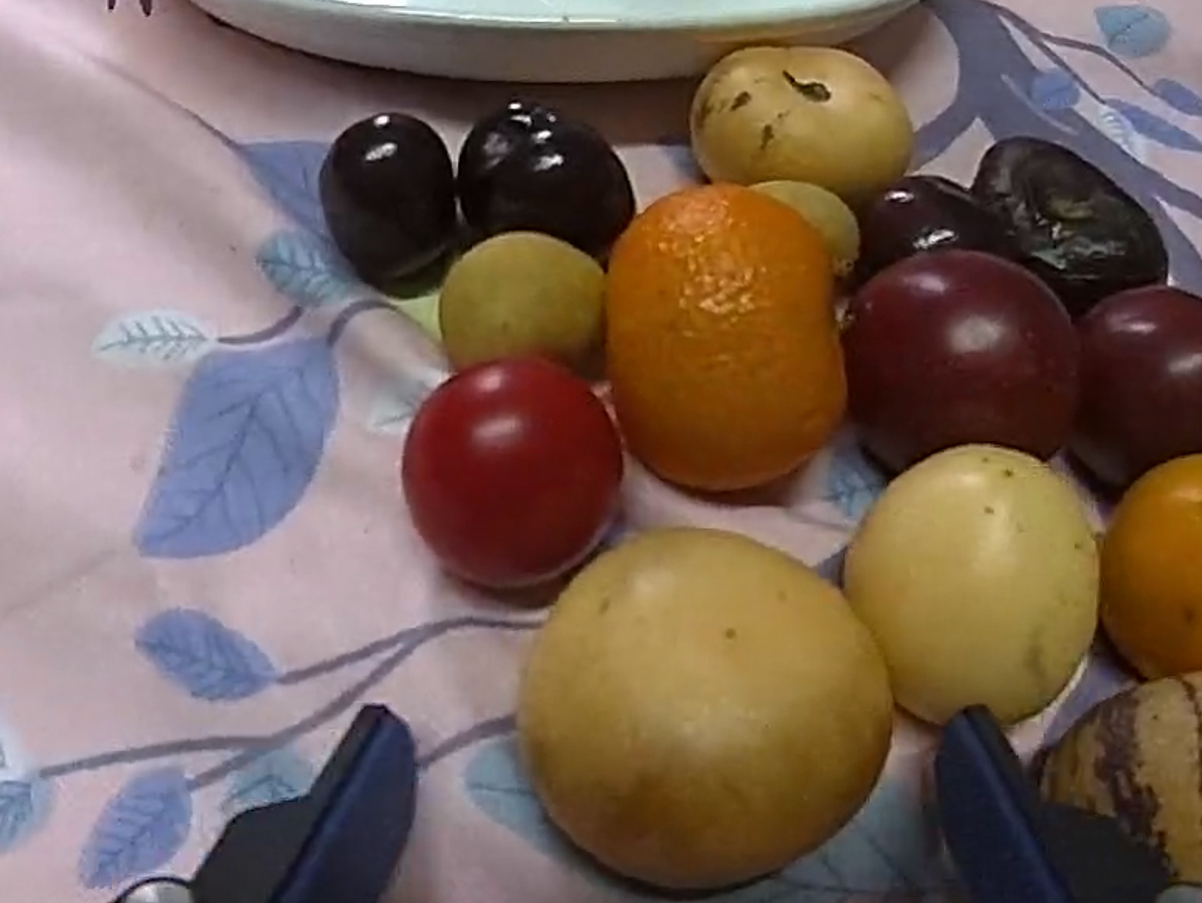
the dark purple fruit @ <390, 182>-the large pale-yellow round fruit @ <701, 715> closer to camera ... the large pale-yellow round fruit
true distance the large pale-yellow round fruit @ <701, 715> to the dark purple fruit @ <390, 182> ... 0.11 m
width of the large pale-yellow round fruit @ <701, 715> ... 0.04 m
